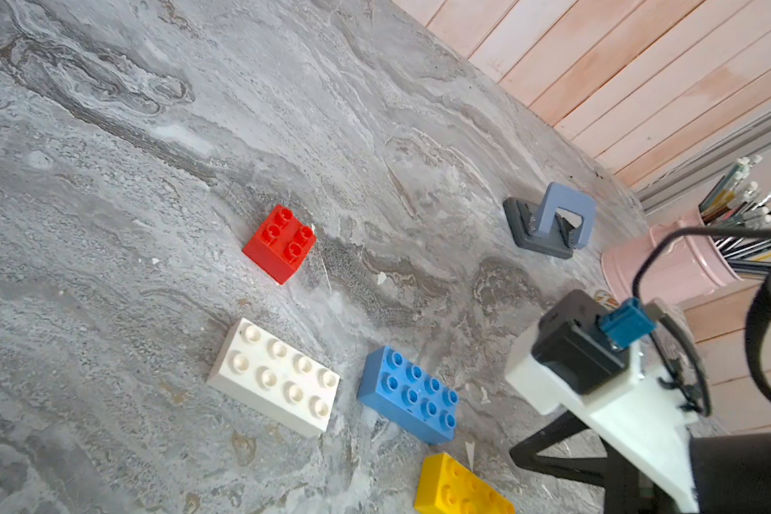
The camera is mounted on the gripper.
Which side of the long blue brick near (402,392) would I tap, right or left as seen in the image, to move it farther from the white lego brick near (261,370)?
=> Left
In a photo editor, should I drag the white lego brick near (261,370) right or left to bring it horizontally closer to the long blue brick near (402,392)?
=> Right
